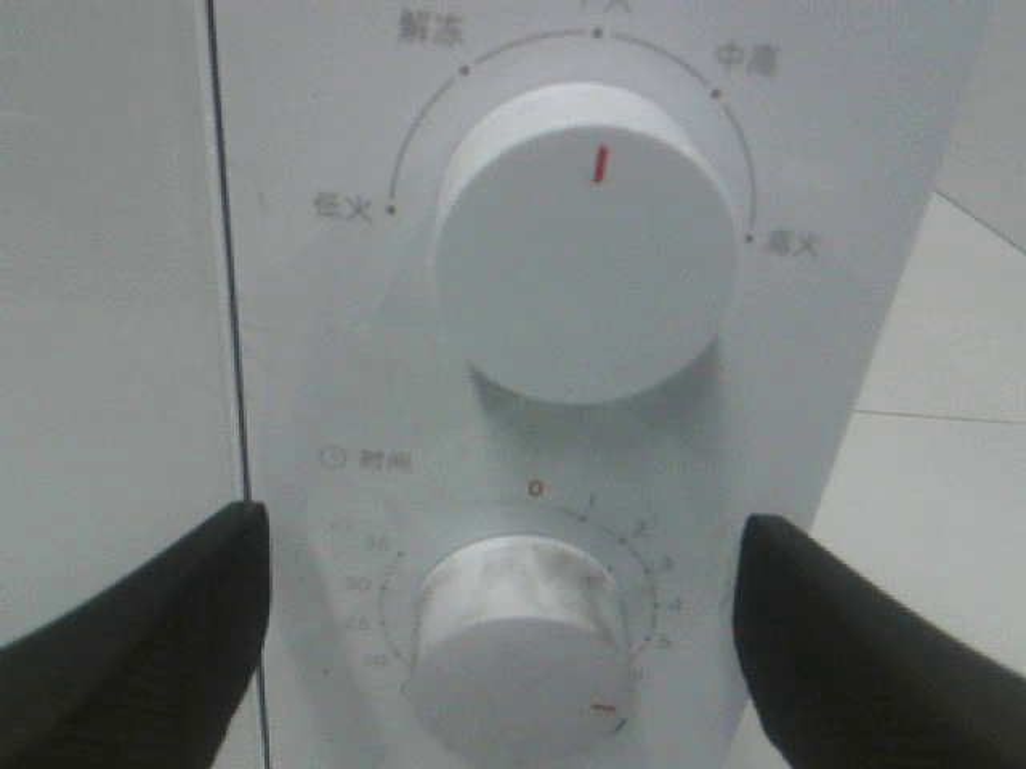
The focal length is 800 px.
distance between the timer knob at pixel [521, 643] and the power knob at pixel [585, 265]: 63 millimetres
